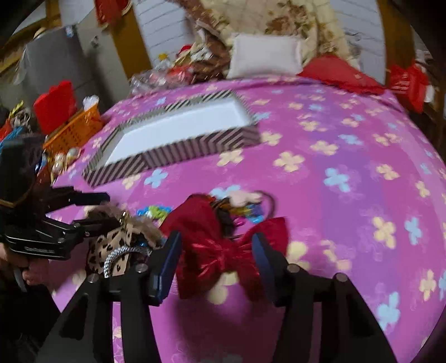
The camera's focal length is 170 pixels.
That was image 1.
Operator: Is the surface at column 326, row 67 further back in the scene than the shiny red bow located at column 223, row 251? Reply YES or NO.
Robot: YES.
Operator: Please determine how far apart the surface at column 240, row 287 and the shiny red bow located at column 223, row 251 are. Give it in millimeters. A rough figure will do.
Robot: Straight line: 40 mm.
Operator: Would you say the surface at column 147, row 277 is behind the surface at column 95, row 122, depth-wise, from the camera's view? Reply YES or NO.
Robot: NO.
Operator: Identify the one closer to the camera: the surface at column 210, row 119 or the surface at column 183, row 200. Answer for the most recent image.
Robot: the surface at column 183, row 200
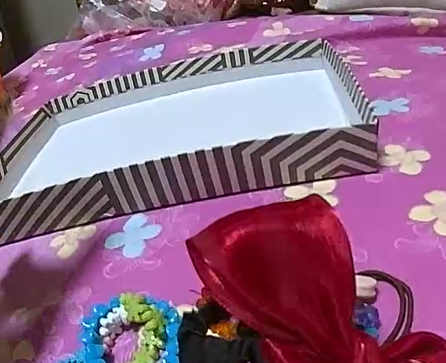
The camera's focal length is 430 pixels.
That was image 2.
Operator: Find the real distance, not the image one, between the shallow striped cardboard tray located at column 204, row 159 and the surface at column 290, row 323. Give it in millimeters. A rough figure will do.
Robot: About 170 mm apart.
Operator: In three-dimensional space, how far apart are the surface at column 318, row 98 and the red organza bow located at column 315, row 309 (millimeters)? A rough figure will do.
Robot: Estimated: 308 mm.
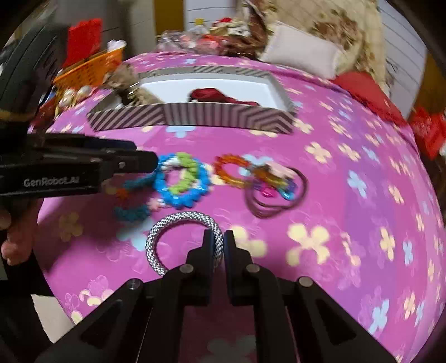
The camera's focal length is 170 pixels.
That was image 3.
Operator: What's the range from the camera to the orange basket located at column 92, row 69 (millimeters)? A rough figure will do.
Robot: It's about 385 mm away.
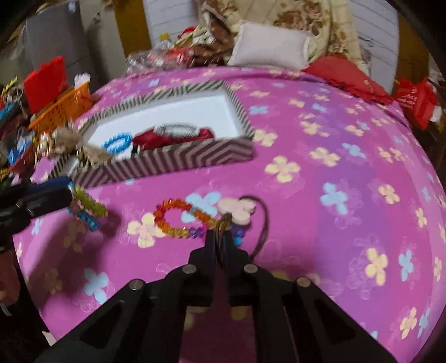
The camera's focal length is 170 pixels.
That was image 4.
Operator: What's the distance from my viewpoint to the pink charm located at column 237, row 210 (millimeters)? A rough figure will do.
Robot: Approximately 149 mm.
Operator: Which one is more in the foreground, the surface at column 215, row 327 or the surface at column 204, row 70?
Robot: The surface at column 215, row 327 sits closer.
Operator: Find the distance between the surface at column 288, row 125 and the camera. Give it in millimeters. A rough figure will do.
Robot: About 246 mm.
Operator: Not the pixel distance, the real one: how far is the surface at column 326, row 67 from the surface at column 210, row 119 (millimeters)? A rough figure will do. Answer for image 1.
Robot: About 617 mm apart.
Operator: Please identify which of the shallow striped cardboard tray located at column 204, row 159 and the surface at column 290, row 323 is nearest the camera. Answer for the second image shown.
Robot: The surface at column 290, row 323, by the look of it.
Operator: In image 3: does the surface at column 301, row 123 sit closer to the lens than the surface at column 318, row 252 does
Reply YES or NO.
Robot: NO.
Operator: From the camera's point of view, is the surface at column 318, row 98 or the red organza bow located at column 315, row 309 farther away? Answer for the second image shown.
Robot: Farther: the surface at column 318, row 98
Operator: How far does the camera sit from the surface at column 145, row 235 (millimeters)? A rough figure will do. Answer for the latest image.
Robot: I'd say 152 mm.
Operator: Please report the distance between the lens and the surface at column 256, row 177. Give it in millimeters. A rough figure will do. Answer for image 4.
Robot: The surface at column 256, row 177 sits about 183 mm away.
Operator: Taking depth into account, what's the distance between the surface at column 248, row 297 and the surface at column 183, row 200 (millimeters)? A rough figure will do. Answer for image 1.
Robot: approx 133 mm
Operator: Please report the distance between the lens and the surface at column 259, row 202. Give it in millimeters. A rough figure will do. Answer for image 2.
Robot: It's 271 mm away.
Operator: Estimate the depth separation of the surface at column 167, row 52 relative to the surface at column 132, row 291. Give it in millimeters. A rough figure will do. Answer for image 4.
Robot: That's about 689 mm.
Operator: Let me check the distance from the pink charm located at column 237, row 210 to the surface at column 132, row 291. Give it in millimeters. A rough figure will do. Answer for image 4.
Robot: About 109 mm.
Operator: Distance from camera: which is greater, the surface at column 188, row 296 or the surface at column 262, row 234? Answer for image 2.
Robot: The surface at column 188, row 296, it's more distant.
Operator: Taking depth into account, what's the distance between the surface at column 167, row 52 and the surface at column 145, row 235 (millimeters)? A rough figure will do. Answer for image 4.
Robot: roughly 1077 mm
